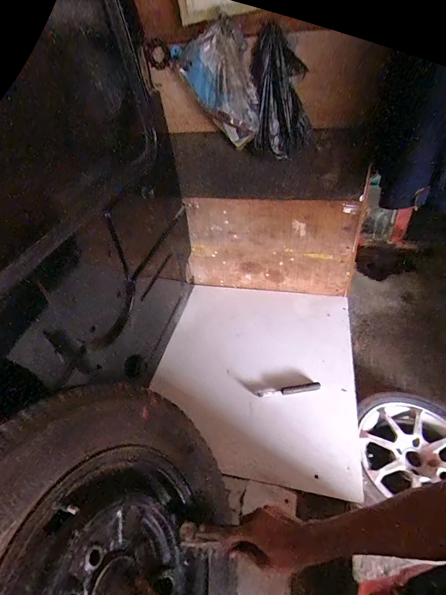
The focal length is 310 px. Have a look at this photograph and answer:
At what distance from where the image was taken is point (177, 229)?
100.1cm

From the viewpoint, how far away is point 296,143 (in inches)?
30.76

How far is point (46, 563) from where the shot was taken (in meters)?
0.35

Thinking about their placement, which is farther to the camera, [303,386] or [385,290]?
[385,290]

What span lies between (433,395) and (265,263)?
0.94 meters

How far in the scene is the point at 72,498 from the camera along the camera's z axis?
38.8cm

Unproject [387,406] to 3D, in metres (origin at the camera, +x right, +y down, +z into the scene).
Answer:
(0.666, 0.442, 1.262)

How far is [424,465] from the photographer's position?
43.46 inches

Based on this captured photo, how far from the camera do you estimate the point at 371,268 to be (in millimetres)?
2197

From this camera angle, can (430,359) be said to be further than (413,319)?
No

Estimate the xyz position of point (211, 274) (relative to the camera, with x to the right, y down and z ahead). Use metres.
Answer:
(-0.043, -0.084, 1.136)

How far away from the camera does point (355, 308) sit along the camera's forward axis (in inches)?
73.56

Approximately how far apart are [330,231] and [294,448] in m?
0.59

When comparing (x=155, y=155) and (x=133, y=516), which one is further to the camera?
(x=155, y=155)

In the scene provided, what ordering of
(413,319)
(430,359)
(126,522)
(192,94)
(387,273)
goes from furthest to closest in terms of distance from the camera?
(387,273)
(413,319)
(430,359)
(192,94)
(126,522)

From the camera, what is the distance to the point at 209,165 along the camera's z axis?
89.8 centimetres

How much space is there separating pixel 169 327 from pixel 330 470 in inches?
22.65

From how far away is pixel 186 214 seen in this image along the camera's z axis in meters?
0.99

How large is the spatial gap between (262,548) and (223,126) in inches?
33.14

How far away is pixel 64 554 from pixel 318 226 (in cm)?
85.7

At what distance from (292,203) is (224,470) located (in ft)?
2.28

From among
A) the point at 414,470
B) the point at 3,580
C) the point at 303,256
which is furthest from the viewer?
the point at 414,470

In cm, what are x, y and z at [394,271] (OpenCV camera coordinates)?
(120.2, -18.4, 218.8)
